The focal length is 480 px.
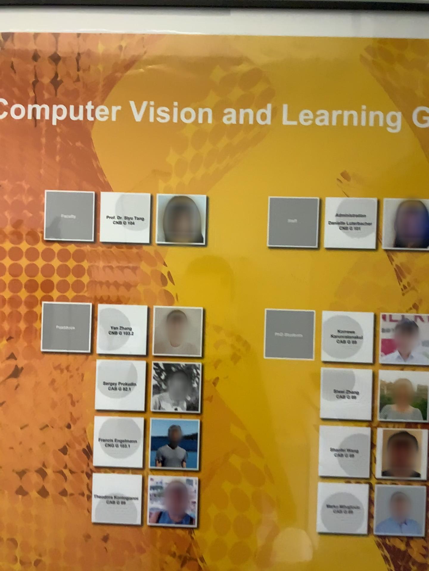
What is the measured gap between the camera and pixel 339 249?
28.0 inches

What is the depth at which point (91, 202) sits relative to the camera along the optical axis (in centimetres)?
72

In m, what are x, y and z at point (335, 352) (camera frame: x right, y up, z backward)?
(0.18, -0.11, -0.71)

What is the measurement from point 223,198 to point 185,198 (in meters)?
0.06

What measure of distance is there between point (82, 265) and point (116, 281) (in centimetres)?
6

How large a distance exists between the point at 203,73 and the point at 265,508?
2.17 ft

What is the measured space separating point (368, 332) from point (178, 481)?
36 centimetres

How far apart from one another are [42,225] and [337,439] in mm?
551

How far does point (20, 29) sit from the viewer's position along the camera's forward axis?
28.7 inches

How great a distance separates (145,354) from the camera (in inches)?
28.4

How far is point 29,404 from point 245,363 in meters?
0.34

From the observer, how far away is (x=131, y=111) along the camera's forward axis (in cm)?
72

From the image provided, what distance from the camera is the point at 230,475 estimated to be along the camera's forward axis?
2.36 feet

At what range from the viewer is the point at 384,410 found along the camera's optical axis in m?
0.71

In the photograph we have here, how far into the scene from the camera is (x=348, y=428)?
0.71 m

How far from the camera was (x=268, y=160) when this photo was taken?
0.72 metres

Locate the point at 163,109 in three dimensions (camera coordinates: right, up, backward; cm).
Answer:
(-8, 26, -72)

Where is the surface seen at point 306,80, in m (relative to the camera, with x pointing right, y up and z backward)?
(0.14, 0.30, -0.71)
